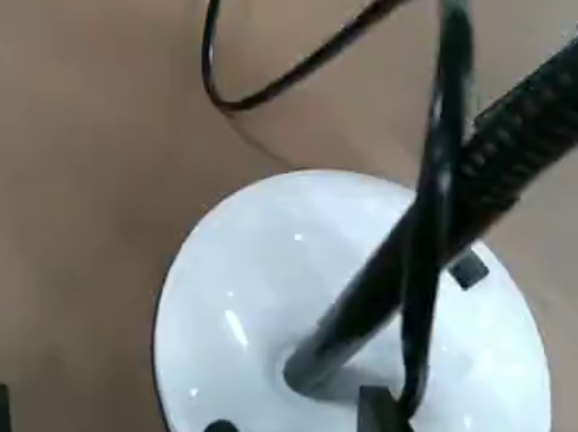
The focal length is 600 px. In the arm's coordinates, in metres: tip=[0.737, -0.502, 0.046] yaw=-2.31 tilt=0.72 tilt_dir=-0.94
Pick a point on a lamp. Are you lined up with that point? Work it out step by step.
Lamp: pixel (349, 355)
Going straight down, the gripper lands at: (173, 427)
Error right in the image: about 0.042 m
Error up in the image: about 0.011 m
Image right, in the arm's axes = (cos(yaw), sin(yaw)) = (cos(-2.31), sin(-2.31)) = (-0.674, -0.739)
Image up, in the arm's axes = (-sin(yaw), cos(yaw)) = (0.739, -0.674)
Move = error right * image right + error up * image up = 0.042 * (-0.674, -0.739) + 0.011 * (0.739, -0.674) = (-0.020, -0.038) m
New position = tip + move = (0.737, -0.502) + (-0.020, -0.038) = (0.717, -0.540) m
Distance to move = sqrt((-0.020)^2 + (-0.038)^2) = 0.043 m
Lined up (within 0.02 m)? 0.043 >= 0.02, so no
